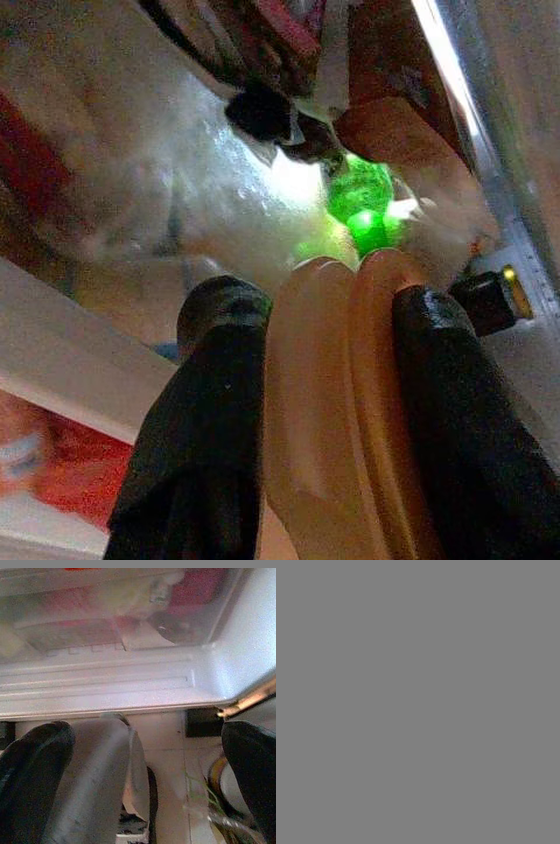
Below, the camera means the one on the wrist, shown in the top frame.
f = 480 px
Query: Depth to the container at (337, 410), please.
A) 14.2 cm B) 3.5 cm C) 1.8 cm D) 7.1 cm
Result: D)
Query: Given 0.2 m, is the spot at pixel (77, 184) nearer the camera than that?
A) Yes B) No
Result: B)
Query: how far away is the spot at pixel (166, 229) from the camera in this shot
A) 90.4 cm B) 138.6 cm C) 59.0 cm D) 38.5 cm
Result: D)
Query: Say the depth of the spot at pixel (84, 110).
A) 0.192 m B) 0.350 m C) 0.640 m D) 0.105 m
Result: B)
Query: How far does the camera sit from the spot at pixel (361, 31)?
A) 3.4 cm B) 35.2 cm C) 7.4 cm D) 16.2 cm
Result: B)
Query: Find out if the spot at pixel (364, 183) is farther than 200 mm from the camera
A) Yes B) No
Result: A)
